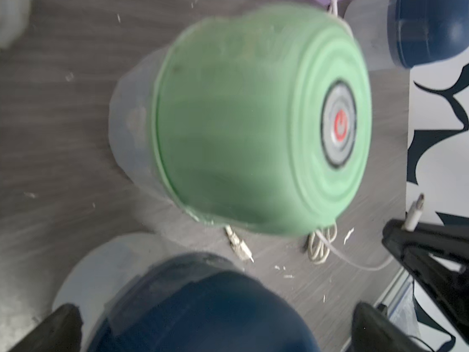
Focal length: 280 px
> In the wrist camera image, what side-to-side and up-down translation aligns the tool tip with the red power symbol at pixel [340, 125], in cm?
Right: 4.4 cm / up: 5.6 cm
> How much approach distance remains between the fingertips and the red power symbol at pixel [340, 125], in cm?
2.7 cm
